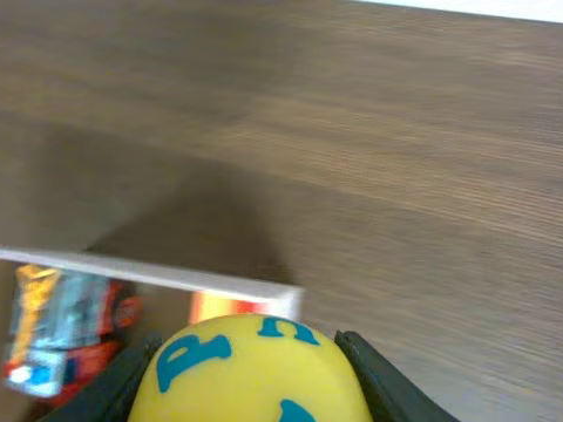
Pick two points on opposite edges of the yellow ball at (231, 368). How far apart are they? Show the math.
Physical span ≈ 4.0 cm
Endpoints: (148, 368), (351, 368)
Span in the image = 351 − 148 = 203 px
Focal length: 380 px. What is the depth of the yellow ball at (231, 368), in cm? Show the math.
Depth = focal length × physical span / span in the image = 380 × 4.0 / 203 = 7.5 cm
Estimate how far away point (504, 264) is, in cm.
24.2
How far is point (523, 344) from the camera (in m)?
0.233
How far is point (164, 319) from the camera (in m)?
0.288
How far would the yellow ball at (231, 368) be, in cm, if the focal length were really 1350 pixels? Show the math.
Depth = focal length × physical span / span in the image = 1350 × 4.0 / 203 = 26.6 cm
